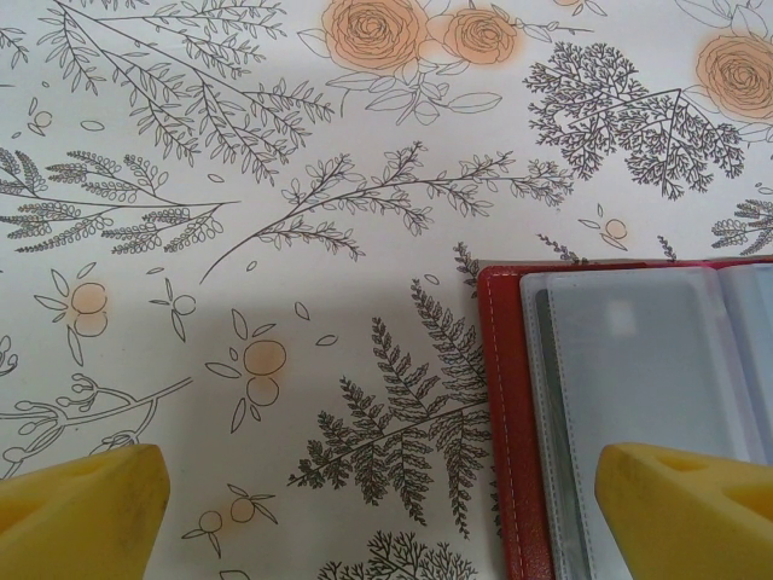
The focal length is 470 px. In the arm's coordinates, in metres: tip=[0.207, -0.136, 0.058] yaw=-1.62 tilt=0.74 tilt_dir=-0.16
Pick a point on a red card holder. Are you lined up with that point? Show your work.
Red card holder: at (513, 422)
Where the gripper would land if lowered straight down: (382, 452)
Error right in the image: about 0.039 m
Error up in the image: about 0.008 m
Image right, in the arm's axes = (cos(yaw), sin(yaw)) = (cos(-1.62), sin(-1.62)) = (-0.049, -0.999)
Image up, in the arm's axes = (-sin(yaw), cos(yaw)) = (0.999, -0.049)
Move = error right * image right + error up * image up = 0.039 * (-0.049, -0.999) + 0.008 * (0.999, -0.049) = (0.006, -0.039) m
Goal = tip + move = (0.207, -0.136) + (0.006, -0.039) = (0.213, -0.175) m
Length of the move = sqrt(0.006^2 + (-0.039)^2) = 0.039 m
Lined up (within 0.02 m)? 0.039 >= 0.02, so no
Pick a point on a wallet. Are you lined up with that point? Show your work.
Wallet: at (632, 351)
Where the gripper would land if lowered straight down: (382, 452)
Error right in the image: about 0.078 m
Error up in the image: about 0.029 m
Image right, in the arm's axes = (cos(yaw), sin(yaw)) = (cos(-1.62), sin(-1.62)) = (-0.049, -0.999)
Image up, in the arm's axes = (-sin(yaw), cos(yaw)) = (0.999, -0.049)
Move = error right * image right + error up * image up = 0.078 * (-0.049, -0.999) + 0.029 * (0.999, -0.049) = (0.025, -0.079) m
Goal = tip + move = (0.207, -0.136) + (0.025, -0.079) = (0.232, -0.215) m
Length of the move = sqrt(0.025^2 + (-0.079)^2) = 0.083 m
Lined up (within 0.02 m)? 0.083 >= 0.02, so no
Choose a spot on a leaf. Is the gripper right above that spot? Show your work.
Leaf: at (312, 36)
Where the gripper would land if lowered straight down: (382, 452)
Error right in the image: about -0.025 m
Error up in the image: about 0.148 m
Image right, in the arm's axes = (cos(yaw), sin(yaw)) = (cos(-1.62), sin(-1.62)) = (-0.049, -0.999)
Image up, in the arm's axes = (-sin(yaw), cos(yaw)) = (0.999, -0.049)
Move = error right * image right + error up * image up = -0.025 * (-0.049, -0.999) + 0.148 * (0.999, -0.049) = (0.149, 0.018) m
Goal = tip + move = (0.207, -0.136) + (0.149, 0.018) = (0.356, -0.118) m
Length of the move = sqrt(0.149^2 + 0.018^2) = 0.150 m
Lined up (within 0.02 m)? 0.150 >= 0.02, so no
